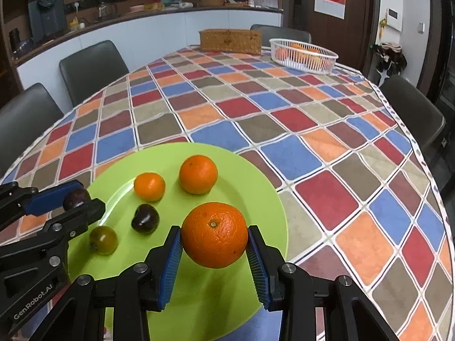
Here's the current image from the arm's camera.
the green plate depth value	13 cm
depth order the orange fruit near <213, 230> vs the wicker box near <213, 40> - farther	the wicker box
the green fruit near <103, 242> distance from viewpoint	15 cm
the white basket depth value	51 cm
